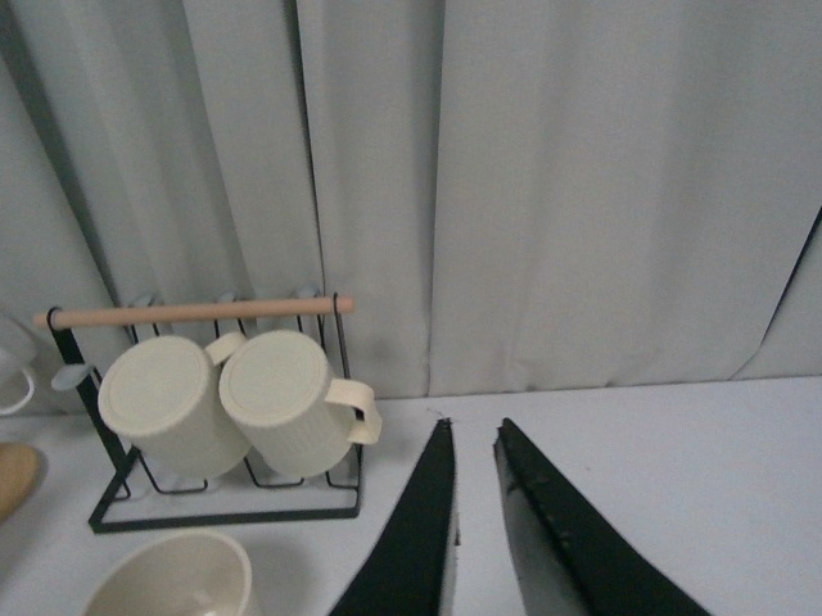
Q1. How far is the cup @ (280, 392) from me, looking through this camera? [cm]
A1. 33.8 centimetres

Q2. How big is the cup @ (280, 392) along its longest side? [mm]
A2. 116 millimetres

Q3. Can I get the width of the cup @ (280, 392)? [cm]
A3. 7.1 centimetres

